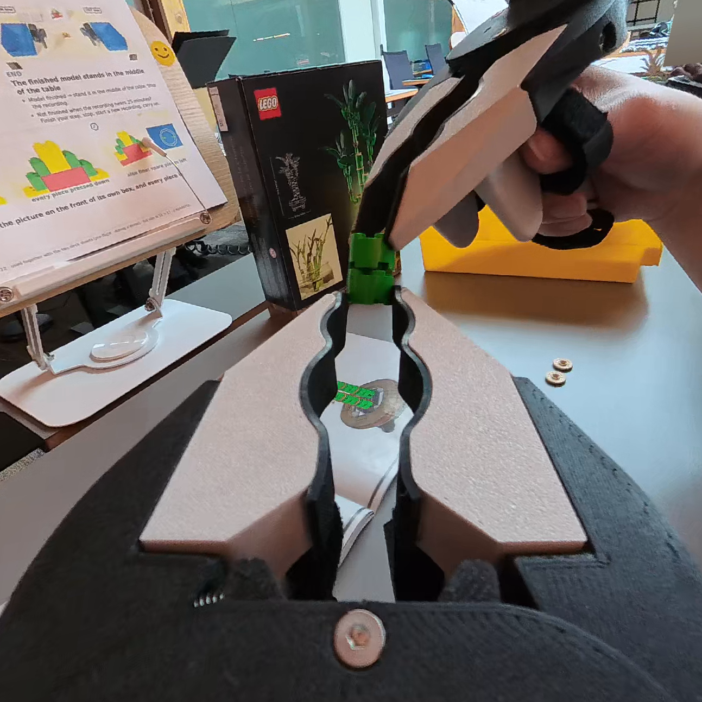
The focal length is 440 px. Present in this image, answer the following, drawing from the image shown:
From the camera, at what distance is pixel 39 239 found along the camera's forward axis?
373 millimetres

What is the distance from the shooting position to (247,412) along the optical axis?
0.09 m

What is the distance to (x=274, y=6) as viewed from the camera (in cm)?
475.6

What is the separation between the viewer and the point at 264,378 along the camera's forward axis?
0.10m

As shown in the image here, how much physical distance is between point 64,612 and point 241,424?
0.04m

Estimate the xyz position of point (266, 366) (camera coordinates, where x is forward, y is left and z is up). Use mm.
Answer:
(101, 19, -3)

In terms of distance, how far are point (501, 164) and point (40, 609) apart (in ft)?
0.54

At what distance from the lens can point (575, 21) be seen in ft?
0.47

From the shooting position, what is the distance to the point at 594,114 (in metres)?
0.15

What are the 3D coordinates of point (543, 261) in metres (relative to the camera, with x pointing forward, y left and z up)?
(0.535, -0.244, 0.114)

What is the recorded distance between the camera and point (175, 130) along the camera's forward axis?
0.47 m

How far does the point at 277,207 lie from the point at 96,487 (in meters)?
0.41

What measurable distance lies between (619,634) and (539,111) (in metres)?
0.14

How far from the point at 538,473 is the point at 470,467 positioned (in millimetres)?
11

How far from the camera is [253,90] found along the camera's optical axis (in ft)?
1.30

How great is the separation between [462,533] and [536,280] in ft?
1.80

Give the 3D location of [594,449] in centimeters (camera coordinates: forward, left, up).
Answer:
(7.7, -4.4, -1.7)

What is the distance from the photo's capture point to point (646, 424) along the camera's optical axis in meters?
0.33
